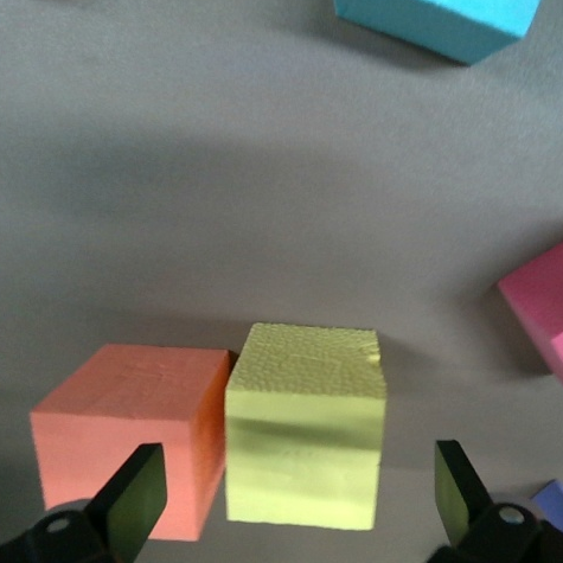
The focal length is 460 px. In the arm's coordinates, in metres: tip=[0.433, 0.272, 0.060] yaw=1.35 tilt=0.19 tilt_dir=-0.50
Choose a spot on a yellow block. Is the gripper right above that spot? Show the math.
Yellow block: pixel (305, 439)
Going straight down, the gripper lands at: (301, 441)
Offset right in the image ≈ 0.001 m
Offset up in the image ≈ 0.001 m
Image right, in the arm's axes = (cos(yaw), sin(yaw)) = (cos(1.35), sin(1.35)) = (0.219, 0.976)
Image up, in the arm's axes = (-sin(yaw), cos(yaw)) = (-0.976, 0.219)
Move = offset right × image right + offset up × image up = 0.001 × (0.219, 0.976) + 0.001 × (-0.976, 0.219) = (-0.001, 0.001) m
Goal = tip + move = (0.433, 0.272) + (-0.001, 0.001) = (0.432, 0.273) m
Distance to move = √((-0.001)² + 0.001²) = 0.001 m
Lined up (within 0.02 m)? 0.001 < 0.02, so yes
